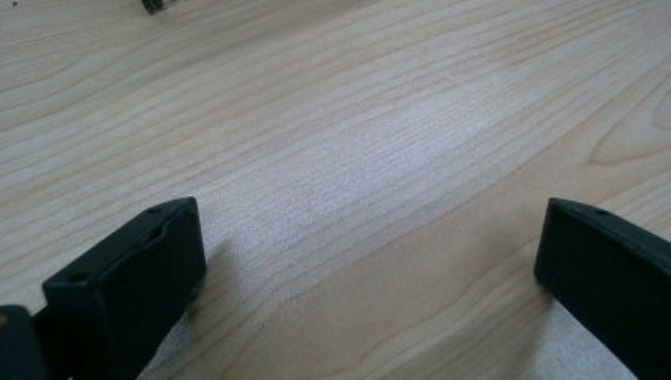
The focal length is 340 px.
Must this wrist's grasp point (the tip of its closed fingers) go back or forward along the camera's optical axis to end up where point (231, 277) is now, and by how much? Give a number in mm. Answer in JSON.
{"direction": "back", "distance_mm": 18}

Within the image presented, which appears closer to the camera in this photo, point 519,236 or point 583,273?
point 583,273

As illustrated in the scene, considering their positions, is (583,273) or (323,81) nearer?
(583,273)

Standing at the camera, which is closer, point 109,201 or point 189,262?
point 189,262

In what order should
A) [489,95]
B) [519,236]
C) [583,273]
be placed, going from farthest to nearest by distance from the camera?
[489,95] → [519,236] → [583,273]

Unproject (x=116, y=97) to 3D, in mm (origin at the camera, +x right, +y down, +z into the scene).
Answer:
(-80, -34, 124)

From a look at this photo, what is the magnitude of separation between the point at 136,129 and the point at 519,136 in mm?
132

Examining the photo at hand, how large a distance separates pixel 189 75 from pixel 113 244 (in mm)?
86

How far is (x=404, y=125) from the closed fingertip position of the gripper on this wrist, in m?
0.033

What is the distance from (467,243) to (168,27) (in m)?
0.142

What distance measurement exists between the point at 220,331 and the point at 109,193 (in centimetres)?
5.7

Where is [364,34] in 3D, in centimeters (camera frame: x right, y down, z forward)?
(1.2, -6.4, 14.0)

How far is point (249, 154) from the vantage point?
11.4cm

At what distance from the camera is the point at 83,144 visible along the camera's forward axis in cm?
11.5

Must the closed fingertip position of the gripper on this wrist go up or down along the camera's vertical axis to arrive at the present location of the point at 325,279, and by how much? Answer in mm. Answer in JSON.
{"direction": "down", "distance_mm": 17}

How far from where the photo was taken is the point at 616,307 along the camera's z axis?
0.210ft

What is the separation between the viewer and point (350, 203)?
0.106 m

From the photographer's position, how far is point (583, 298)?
0.234 feet

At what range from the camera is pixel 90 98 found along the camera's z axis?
0.407 ft

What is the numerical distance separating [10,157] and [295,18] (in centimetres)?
11.4

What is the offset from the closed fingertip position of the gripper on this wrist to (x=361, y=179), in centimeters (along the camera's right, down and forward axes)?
(-0.1, -1.1, -0.4)

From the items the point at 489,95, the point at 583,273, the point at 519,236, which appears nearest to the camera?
the point at 583,273

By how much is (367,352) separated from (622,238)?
60mm

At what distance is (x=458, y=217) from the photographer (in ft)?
0.341

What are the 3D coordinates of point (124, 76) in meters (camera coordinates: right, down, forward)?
(-0.080, -0.043, 0.129)

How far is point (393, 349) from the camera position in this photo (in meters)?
0.087

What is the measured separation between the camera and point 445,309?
3.61 inches
